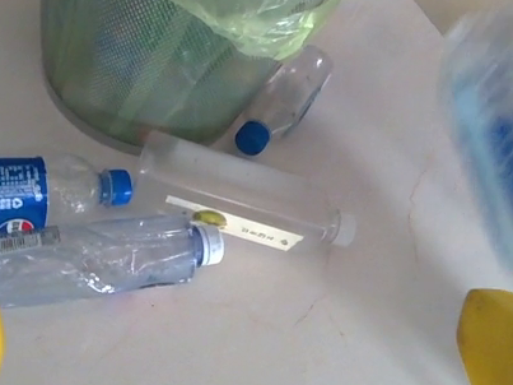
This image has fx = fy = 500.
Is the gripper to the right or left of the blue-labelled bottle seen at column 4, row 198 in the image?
right

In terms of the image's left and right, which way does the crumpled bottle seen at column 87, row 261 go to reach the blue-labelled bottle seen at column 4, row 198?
left

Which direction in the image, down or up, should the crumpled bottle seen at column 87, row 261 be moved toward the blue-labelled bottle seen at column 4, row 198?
up

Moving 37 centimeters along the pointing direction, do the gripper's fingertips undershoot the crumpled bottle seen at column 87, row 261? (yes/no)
no

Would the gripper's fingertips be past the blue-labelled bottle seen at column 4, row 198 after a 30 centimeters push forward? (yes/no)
yes

